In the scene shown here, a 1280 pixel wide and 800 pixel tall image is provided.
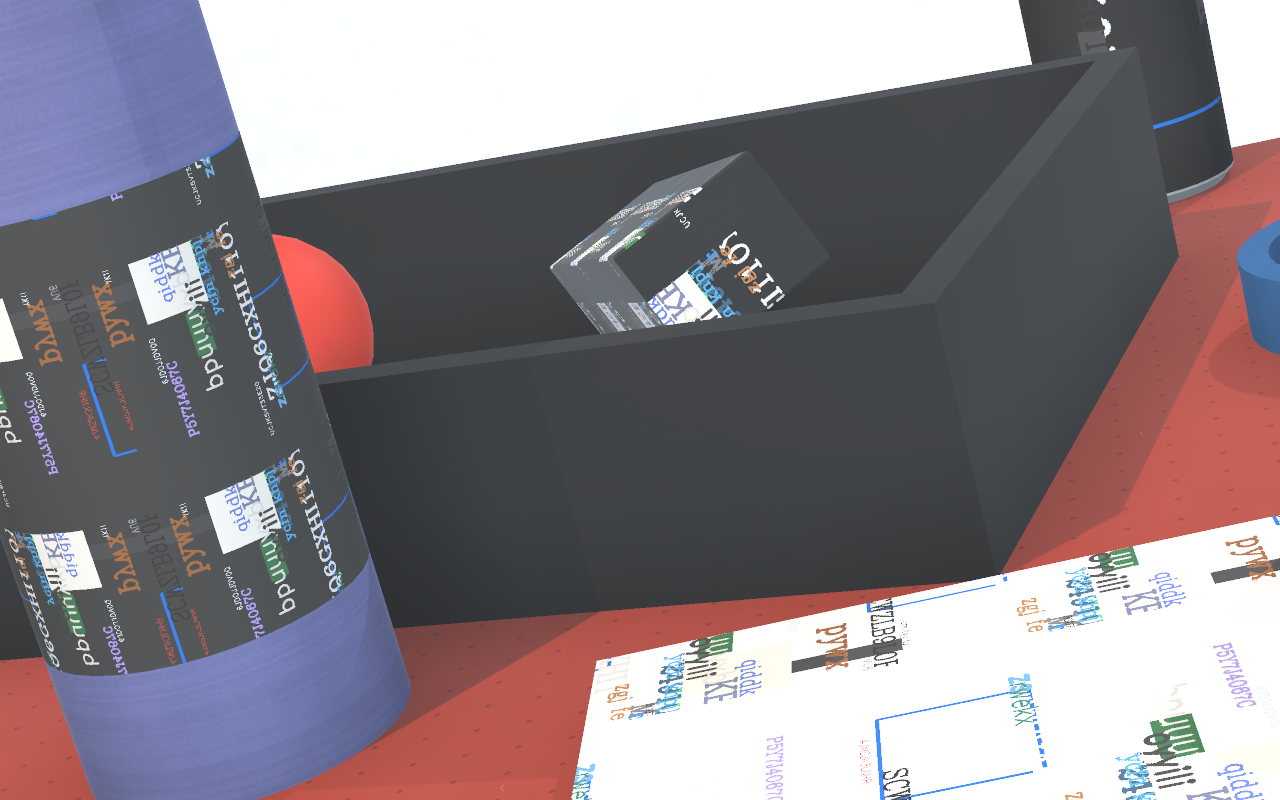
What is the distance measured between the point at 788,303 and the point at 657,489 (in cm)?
25.5

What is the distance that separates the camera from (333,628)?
0.622 metres

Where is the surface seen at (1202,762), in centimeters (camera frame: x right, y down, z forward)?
(11.1, 7.1, 48.7)

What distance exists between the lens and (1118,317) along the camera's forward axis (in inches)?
30.24

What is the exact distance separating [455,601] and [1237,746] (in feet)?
0.874

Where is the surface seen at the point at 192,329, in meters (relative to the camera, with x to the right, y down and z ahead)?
(-0.107, -0.017, 0.590)

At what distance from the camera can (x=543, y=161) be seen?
915 millimetres

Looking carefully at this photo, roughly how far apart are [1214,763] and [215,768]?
25.4cm

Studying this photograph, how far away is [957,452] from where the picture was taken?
620 millimetres

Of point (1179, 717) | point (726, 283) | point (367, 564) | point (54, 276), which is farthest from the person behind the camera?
point (726, 283)

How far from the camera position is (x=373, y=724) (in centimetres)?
63.3

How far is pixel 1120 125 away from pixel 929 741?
32.9 cm

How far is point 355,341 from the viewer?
0.880 metres

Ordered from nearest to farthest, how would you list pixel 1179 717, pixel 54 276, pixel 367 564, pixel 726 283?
pixel 1179 717
pixel 54 276
pixel 367 564
pixel 726 283

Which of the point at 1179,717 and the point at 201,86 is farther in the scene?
the point at 201,86

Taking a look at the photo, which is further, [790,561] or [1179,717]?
[790,561]

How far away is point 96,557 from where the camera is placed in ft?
1.963

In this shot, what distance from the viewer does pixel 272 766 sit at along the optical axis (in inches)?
24.25

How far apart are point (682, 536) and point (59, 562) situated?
0.163 metres

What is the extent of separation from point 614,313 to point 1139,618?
27.1cm

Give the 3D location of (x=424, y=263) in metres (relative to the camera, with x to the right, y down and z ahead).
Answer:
(-0.083, -0.052, 0.951)

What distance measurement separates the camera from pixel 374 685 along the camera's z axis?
0.634 m
